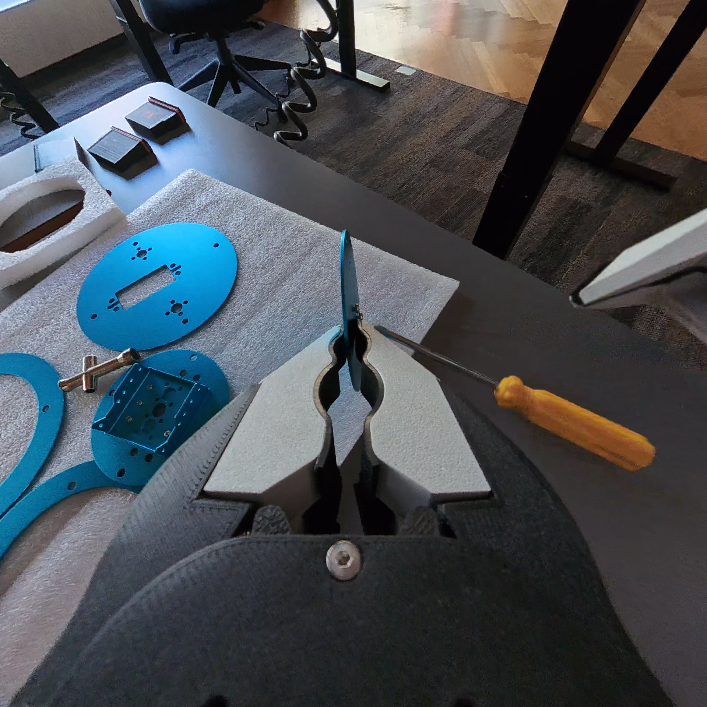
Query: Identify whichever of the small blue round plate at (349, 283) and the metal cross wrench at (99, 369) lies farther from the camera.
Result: The metal cross wrench
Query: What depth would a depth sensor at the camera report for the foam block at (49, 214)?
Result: Approximately 27.6 cm
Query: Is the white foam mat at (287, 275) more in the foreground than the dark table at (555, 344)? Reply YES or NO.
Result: NO
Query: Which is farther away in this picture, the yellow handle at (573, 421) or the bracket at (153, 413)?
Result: The bracket
